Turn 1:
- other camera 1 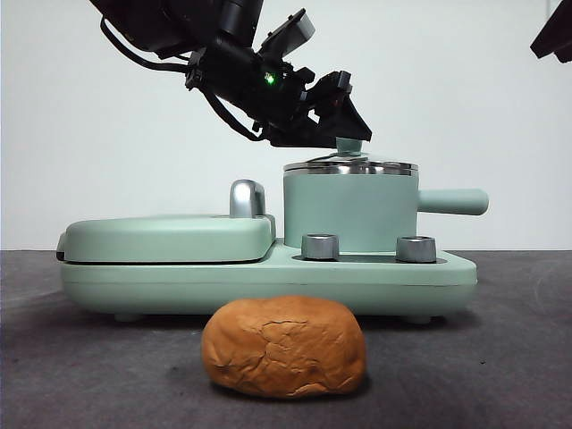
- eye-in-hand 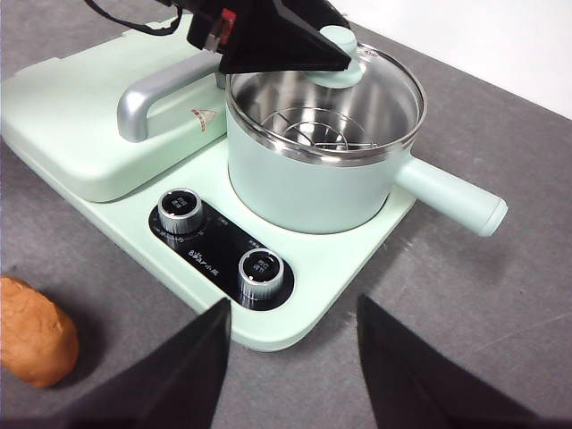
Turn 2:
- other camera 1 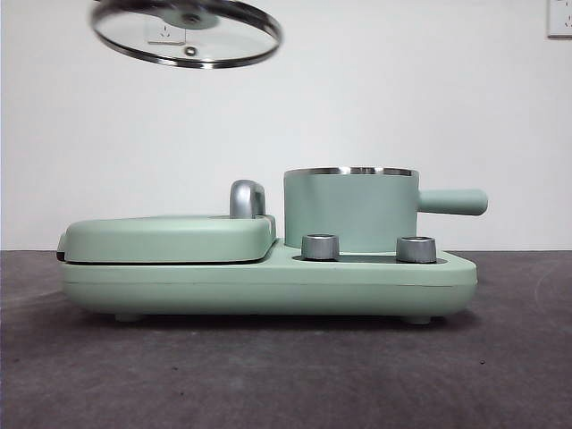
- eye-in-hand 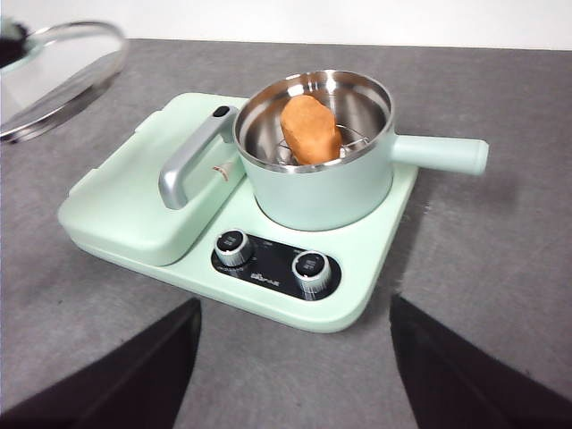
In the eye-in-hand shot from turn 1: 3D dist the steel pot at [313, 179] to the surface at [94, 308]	210 millimeters.
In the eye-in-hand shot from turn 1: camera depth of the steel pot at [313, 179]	287 millimeters.
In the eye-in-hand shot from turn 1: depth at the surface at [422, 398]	74 millimeters.
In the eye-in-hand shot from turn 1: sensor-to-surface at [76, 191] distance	326 millimeters.
